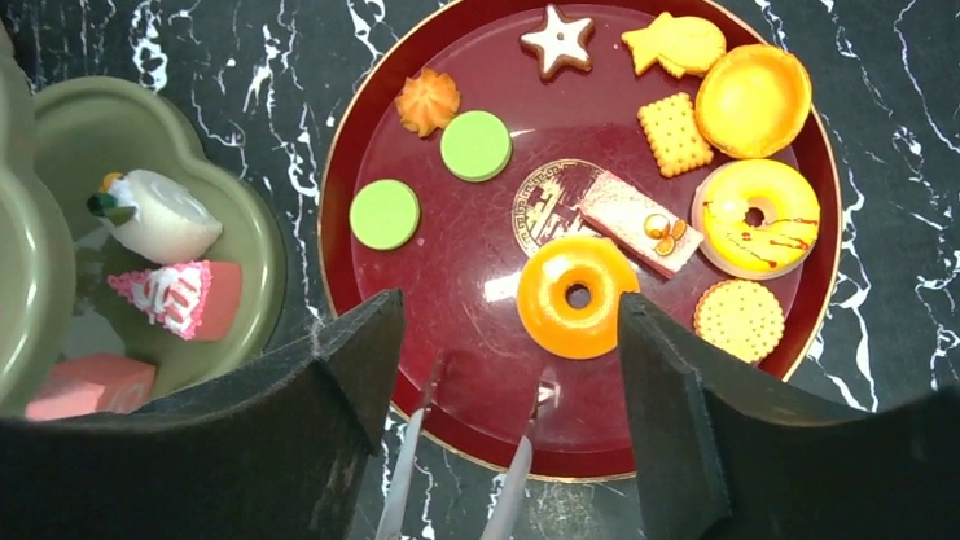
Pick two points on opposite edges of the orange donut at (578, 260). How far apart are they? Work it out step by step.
Physical size ~ 6.7 cm
Edges: (551, 351), (598, 238)
Apparent size = sqrt((598 - 551)**2 + (351 - 238)**2) = 122 px
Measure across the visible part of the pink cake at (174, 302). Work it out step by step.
Physical size ~ 4.1 cm
Edges: (174, 264), (174, 333)
Apparent size = 333 - 264 = 69 px
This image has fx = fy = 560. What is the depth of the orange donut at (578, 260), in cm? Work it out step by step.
Distance = focal length * physical size / apparent size = 560 * 6.7 / 122 = 30.8 cm
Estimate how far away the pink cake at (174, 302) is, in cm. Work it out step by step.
Distance = focal length * physical size / apparent size = 560 * 4.1 / 69 = 33.3 cm
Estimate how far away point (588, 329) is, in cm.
30.3
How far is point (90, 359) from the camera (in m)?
0.33
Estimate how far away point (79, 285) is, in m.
0.37
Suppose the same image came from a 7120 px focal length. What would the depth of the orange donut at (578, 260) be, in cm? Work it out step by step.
Distance = focal length * physical size / apparent size = 7120 * 6.7 / 122 = 391.0 cm
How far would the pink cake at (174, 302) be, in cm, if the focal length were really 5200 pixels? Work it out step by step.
Distance = focal length * physical size / apparent size = 5200 * 4.1 / 69 = 309.0 cm
